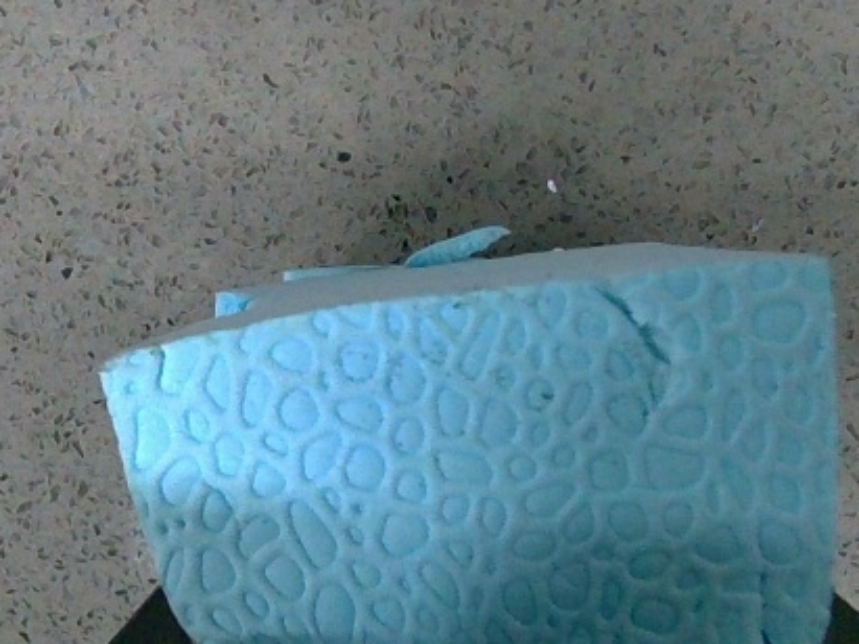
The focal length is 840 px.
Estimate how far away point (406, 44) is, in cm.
19.4
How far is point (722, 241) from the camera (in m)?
0.195
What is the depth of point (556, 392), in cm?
6.7
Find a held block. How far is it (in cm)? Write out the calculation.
Location: (500, 511)
Opposite edges: (145, 537), (834, 537)
Size in the image = 834 - 145 = 689 px
Real size ≈ 5.8 cm
Distance from the camera = focal length × real size / size in the image = 840 × 5.8 / 689 = 7.1 cm
